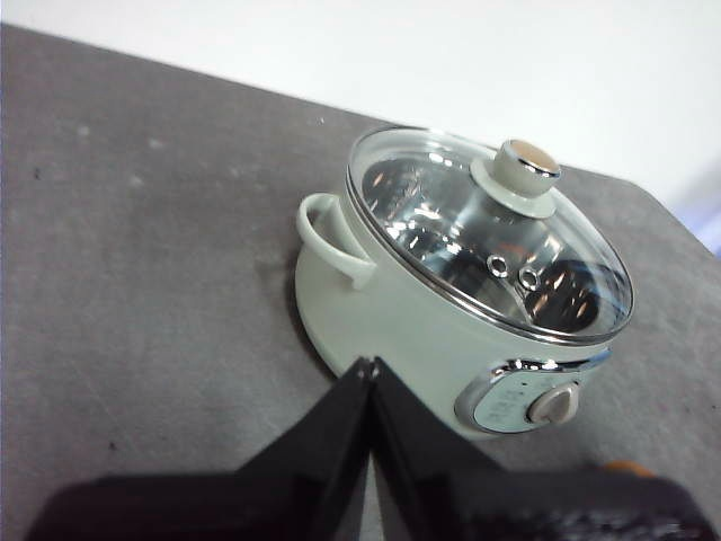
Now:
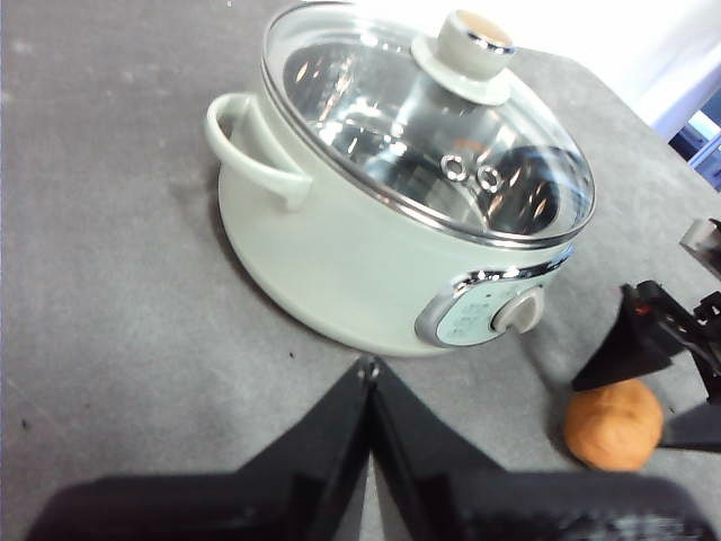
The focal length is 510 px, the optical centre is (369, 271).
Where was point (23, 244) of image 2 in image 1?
[134, 297]
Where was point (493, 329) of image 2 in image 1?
[529, 420]
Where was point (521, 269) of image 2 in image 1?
[557, 363]
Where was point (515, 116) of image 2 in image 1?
[562, 228]
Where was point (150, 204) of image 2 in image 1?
[237, 276]
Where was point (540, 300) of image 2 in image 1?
[575, 396]
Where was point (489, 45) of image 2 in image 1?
[537, 170]
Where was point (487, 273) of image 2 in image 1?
[524, 362]
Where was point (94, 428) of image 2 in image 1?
[166, 459]
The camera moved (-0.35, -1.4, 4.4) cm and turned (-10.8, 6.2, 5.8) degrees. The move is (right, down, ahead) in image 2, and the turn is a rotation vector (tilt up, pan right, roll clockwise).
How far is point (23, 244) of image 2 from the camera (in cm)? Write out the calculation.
Same point in image 1: (134, 297)
Lens distortion: small
Corrected for the turn = (134, 297) rotated by (10.8, -6.2, -5.8) degrees = (61, 227)
Disparity in x = 61 - 23 = 38 px
Pixels from centre = 61 - 369 = -308 px
Depth = (focal length * move right - pixels from centre * move ahead) / disparity = (510 * (-0.35) - (-308) * 4.4) / 38 = (-178.5 - (-1355.2)) / 38 = 1176.7 / 38 = 31.0 cm
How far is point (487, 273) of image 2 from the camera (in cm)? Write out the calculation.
Same point in image 1: (524, 362)
Lens distortion: small
Corrected for the turn = (524, 362) rotated by (10.8, -6.2, -5.8) degrees = (467, 251)
Disparity in y = 251 - 273 = -22 px
Pixels from centre = 251 - 271 = -20 px
Depth = (focal length * move down - pixels from centre * move ahead) / disparity = (510 * (-1.4) - (-20) * 4.4) / (-22) = (-714 - (-88)) / (-22) = -626 / (-22) = 28.5 cm
